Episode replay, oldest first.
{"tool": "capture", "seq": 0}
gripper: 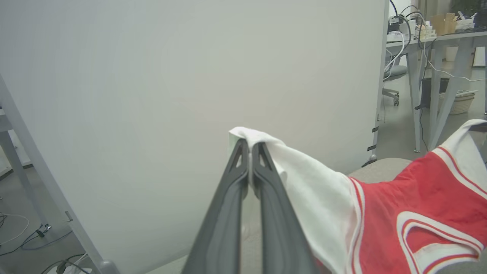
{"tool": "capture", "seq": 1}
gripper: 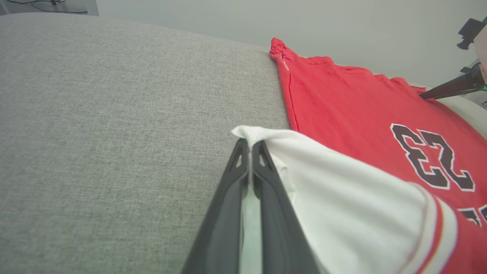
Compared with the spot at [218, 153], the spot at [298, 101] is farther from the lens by 0.06 m.
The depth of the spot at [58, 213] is 0.10 m.
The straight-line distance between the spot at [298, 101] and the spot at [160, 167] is 0.15 m.
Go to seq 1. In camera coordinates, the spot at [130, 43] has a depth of 0.22 m.
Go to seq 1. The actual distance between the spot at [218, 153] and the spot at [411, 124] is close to 0.25 m.
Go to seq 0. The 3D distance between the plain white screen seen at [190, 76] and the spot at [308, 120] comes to 0.45 m.
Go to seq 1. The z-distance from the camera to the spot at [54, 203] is 0.10 m.
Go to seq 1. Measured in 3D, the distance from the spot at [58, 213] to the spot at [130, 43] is 0.20 m.
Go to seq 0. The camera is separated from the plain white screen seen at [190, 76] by 0.52 m.
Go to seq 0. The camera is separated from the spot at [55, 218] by 1.24 m.
